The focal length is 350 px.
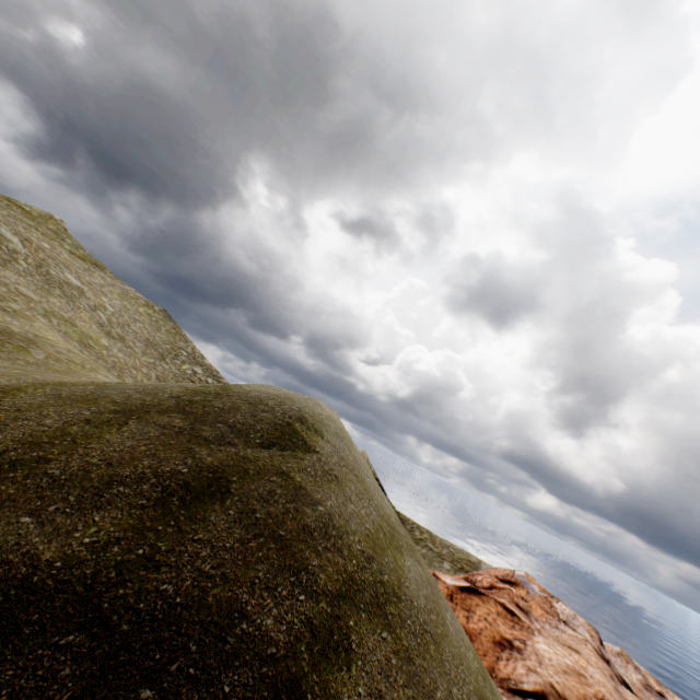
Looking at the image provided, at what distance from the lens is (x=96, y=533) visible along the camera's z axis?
5082 mm

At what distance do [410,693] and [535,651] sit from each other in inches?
441

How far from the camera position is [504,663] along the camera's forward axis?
474 inches

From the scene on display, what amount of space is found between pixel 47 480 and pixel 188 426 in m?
2.52

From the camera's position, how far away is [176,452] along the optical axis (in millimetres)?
6887

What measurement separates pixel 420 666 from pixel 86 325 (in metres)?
28.3

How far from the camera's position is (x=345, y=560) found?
6199 millimetres

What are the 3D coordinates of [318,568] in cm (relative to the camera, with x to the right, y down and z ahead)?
(-51, 360, 577)

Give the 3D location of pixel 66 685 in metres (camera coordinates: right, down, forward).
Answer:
(-2.99, 3.53, 3.68)

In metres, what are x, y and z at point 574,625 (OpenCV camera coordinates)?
(12.40, 15.18, 19.31)

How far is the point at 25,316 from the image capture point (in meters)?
17.7

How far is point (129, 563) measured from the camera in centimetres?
483

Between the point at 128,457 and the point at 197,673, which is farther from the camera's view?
the point at 128,457

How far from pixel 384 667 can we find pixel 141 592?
3645mm

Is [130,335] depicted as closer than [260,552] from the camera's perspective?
No

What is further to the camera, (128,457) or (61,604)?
(128,457)

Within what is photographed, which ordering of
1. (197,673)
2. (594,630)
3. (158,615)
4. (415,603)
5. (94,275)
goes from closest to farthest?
(197,673)
(158,615)
(415,603)
(594,630)
(94,275)

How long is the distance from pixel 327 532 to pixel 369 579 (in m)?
1.07

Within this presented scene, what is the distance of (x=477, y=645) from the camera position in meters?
12.9

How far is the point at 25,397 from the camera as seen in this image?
26.2 feet

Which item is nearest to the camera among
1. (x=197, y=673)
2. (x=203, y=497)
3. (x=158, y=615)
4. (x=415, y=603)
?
(x=197, y=673)

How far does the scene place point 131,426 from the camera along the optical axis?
747cm

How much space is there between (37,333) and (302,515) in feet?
59.1
